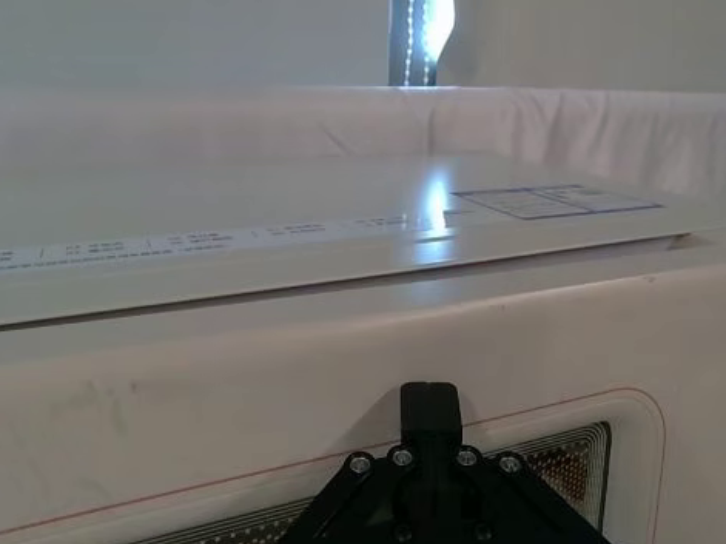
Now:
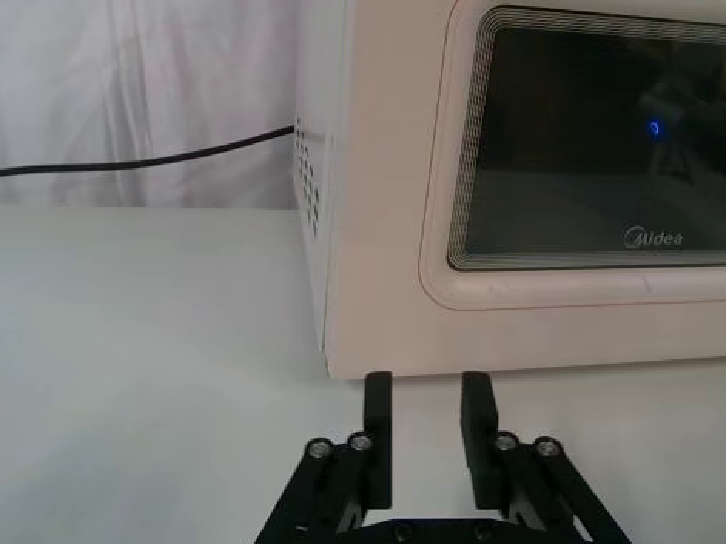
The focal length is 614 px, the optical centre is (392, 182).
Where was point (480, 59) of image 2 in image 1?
out of view
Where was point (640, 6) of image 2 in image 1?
[134, 526]
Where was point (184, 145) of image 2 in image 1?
out of view
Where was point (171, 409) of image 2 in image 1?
out of view
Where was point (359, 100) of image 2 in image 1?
out of view
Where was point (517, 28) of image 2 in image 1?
out of view
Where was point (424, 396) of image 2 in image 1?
out of view
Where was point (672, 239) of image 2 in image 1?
out of view
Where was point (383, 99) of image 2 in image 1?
out of view
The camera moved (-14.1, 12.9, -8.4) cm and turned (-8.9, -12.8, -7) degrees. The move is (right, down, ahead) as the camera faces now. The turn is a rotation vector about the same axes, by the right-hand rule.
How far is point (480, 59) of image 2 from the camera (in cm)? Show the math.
In image 1: out of view, so can't triangulate
Estimated depth ≈ 25.3 cm
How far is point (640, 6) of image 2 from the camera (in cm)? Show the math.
In image 1: (134, 526)
Lens distortion: small
With the camera's turn undone = (134, 526) rotated by (8.9, 12.8, 7) degrees = (266, 371)
Shift in x = 266 - 640 = -374 px
Pixels from centre = 266 - 392 = -126 px
Depth = (focal length * move right - pixels from centre * move ahead) / shift = (614 * (-14.1) - (-126) * (-8.4)) / (-374) = (-8657.4 - 1058.4) / (-374) = -9715.8 / (-374) = 26.0 cm
